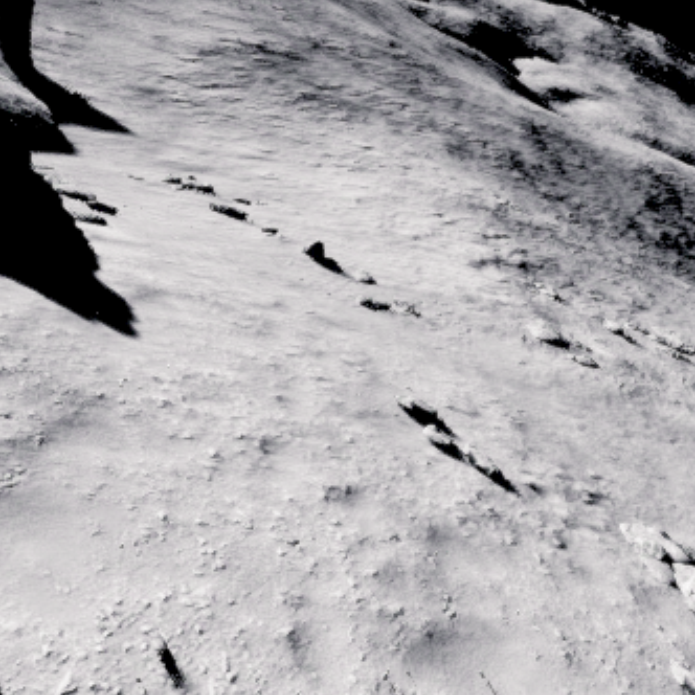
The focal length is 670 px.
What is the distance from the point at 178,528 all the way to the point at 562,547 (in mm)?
5240

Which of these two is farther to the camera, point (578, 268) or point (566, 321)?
point (578, 268)

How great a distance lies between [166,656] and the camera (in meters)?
4.97

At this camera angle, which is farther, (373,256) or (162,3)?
(162,3)

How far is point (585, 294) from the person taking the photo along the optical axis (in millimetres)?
31247

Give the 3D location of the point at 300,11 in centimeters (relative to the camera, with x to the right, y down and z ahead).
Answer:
(-517, -3690, 6865)

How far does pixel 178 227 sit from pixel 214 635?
14.0m

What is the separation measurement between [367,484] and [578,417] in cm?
815

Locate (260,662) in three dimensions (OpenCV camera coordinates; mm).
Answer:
(-633, 2232, 5280)

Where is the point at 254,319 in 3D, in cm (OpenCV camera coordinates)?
(-168, -57, 1211)

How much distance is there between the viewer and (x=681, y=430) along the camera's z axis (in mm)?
17194

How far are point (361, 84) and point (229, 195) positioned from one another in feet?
117

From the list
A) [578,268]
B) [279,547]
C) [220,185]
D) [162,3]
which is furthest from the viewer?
[162,3]

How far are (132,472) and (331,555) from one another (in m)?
2.05

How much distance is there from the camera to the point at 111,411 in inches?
291

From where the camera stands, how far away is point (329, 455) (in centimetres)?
866

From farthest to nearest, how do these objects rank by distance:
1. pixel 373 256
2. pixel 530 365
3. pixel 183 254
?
pixel 373 256 > pixel 530 365 > pixel 183 254

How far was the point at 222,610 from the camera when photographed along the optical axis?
18.2ft

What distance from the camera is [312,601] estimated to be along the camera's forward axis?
6.08 m

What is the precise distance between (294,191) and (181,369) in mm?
21502

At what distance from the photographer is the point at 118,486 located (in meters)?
6.29

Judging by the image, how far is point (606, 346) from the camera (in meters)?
22.9

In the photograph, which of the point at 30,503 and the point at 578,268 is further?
the point at 578,268
